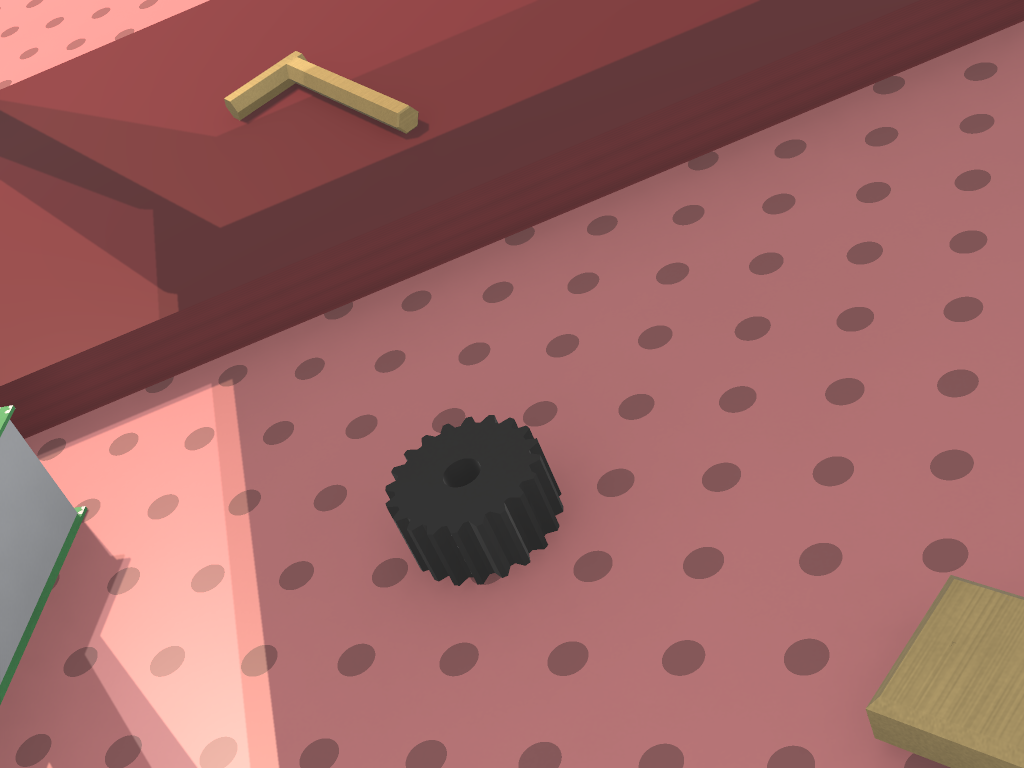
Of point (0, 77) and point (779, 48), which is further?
point (0, 77)

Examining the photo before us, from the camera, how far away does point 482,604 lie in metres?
0.32

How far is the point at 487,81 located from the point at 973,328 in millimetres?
166

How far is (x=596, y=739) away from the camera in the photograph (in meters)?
0.28

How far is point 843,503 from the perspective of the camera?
0.30 m

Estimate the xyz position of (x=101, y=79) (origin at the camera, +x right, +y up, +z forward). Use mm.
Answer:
(-136, 101, 527)

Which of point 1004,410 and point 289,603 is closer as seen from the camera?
point 1004,410

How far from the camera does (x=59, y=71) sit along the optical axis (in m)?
0.55

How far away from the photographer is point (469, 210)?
1.320ft

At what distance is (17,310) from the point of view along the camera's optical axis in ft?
1.41

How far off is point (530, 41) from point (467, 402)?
0.13m

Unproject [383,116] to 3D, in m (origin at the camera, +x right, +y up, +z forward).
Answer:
(-0.035, 0.073, 0.432)

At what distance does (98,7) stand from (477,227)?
11.42 inches

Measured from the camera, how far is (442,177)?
0.41 m

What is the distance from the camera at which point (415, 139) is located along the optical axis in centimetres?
42.7

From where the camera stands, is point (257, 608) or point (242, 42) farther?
point (242, 42)

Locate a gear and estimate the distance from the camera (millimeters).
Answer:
(475, 500), 315 millimeters

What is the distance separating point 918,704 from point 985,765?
13 millimetres
